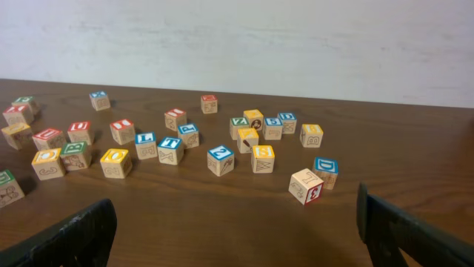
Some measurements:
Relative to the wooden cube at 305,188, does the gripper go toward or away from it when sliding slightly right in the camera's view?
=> Toward
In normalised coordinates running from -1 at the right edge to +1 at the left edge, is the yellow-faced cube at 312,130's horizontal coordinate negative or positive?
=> Negative
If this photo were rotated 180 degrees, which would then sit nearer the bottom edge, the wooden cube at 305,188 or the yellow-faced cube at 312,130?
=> The yellow-faced cube
